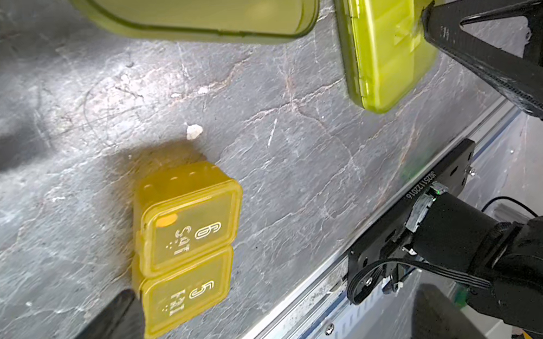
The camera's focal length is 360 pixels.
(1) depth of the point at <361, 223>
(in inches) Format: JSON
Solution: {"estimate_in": 11.8}
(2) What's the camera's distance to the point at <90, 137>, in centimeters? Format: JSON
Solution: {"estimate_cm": 12.3}
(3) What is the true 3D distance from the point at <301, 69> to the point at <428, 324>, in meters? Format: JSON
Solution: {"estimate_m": 0.118}
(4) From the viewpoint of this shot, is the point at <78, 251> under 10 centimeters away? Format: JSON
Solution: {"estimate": false}
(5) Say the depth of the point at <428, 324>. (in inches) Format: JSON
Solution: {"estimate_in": 3.7}
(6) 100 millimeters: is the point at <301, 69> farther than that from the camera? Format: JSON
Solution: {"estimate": true}
